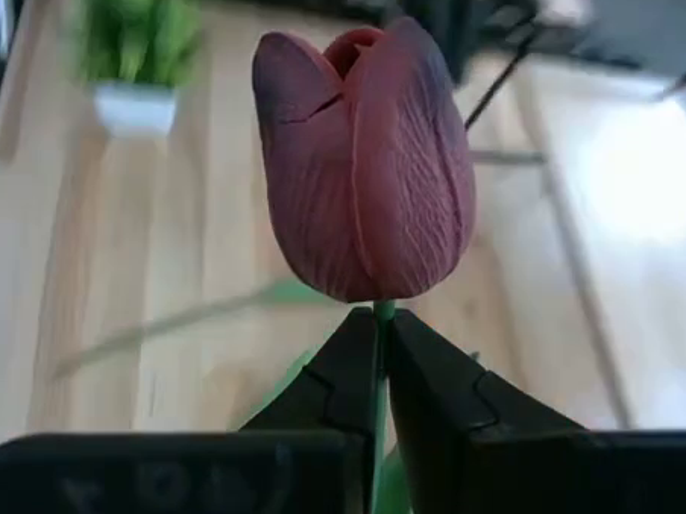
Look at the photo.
Is the spot at pixel (283, 140) at a shallower depth than the spot at pixel (8, 70)?
yes
How far away from the viewer does the spot at pixel (582, 347) sit?
52.1cm
Distance between the spot at pixel (582, 347) and the spot at pixel (8, 70) please
63.4cm
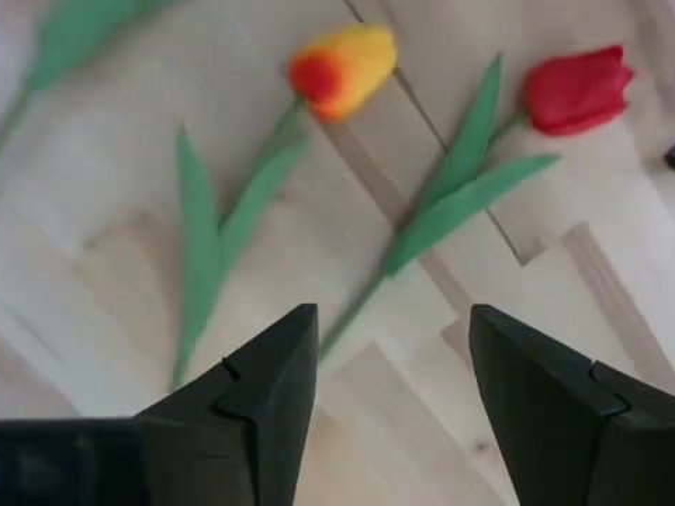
Is the spot at pixel (644, 322) at a shallower depth than the spot at pixel (260, 248)?
no
How far away from the viewer does the spot at pixel (373, 435) sit?
26.9cm
Distance between the spot at pixel (303, 68) and the spot at pixel (644, 322) please
25.4cm
